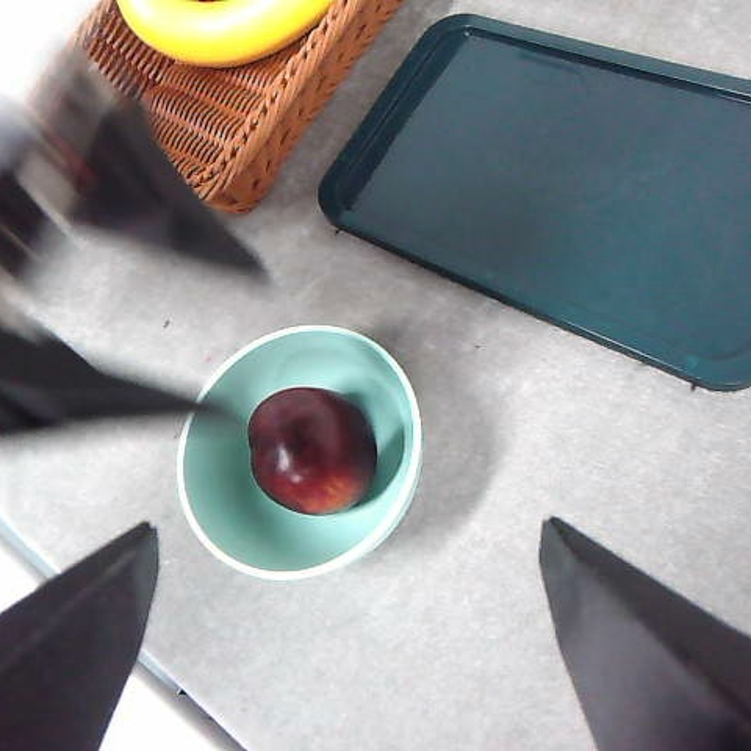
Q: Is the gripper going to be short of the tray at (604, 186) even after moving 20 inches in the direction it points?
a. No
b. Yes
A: a
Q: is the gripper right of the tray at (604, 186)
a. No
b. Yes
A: a
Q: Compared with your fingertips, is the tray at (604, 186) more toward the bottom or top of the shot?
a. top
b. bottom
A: a
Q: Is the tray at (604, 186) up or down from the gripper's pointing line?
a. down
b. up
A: b
